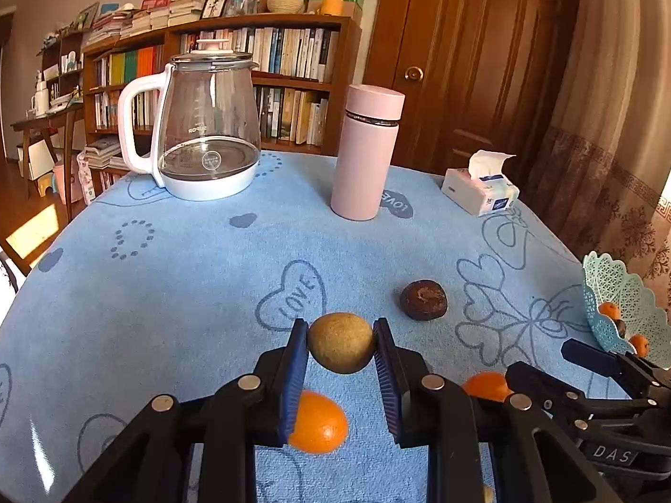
the pink flask aperture needed ... 6.1 cm.
the dull tan round fruit seen at x=339, y=340 range from camera ... 10.7 cm.
which farther the orange seen at x=321, y=428 vs the pink flask ... The pink flask.
the dark round fruit seen at x=424, y=299 depth from viewpoint ... 24.3 cm.
